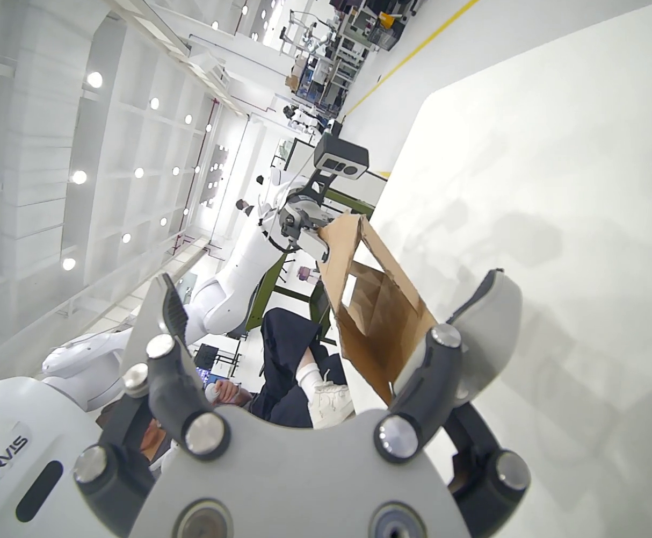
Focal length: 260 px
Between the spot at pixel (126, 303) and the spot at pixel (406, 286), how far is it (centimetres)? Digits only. 678.4
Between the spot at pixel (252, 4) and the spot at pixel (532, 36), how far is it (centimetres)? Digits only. 695.5
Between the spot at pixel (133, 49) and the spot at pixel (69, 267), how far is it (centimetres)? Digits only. 392.5
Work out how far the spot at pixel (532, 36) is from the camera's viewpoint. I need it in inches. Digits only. 40.9
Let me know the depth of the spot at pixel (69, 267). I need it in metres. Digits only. 4.040
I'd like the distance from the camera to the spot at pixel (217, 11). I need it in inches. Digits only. 187.6
